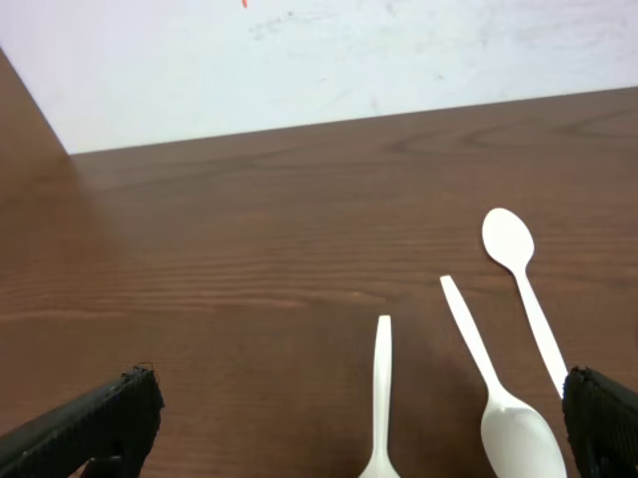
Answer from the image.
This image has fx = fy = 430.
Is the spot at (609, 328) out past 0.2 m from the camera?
yes
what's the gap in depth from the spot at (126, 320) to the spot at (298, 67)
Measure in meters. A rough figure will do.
approx. 0.18 m
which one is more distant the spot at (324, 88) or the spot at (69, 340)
the spot at (324, 88)
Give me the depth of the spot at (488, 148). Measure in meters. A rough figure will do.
approx. 0.47 m
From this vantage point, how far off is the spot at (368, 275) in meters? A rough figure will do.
approx. 0.35 m
